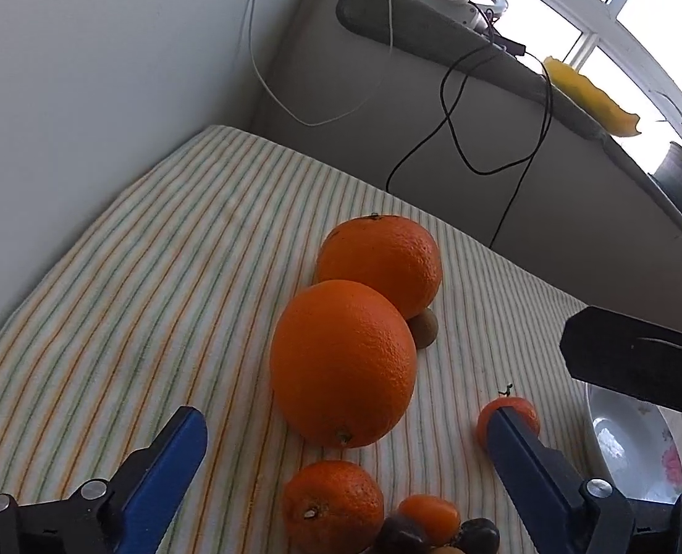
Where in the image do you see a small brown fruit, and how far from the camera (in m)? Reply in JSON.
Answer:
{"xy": [424, 328], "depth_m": 0.221}

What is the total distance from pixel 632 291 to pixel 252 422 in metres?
0.765

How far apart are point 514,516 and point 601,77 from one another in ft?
4.637

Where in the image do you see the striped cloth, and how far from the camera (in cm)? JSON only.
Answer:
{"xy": [157, 278], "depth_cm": 17.8}

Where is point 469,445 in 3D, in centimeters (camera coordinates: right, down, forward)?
(7.3, 9.4, 18.9)

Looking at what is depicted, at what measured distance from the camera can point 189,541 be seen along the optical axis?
0.102m

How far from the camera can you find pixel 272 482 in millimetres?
133

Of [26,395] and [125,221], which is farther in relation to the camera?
[125,221]

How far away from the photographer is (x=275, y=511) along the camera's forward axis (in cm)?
12.5

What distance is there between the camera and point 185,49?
8.24 inches

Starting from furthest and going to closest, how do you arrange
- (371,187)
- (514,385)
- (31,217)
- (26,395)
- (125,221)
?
(371,187) > (514,385) > (125,221) > (31,217) > (26,395)

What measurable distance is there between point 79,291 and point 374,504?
6.33 inches

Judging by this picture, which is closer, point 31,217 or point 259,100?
point 31,217

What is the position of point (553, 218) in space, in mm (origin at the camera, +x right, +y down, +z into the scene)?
(344, -100, 541)

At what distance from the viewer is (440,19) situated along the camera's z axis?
39.5 centimetres

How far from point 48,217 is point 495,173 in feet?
1.754

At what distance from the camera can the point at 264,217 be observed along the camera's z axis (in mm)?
249

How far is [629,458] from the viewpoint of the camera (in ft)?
0.759

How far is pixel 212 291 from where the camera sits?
189 millimetres
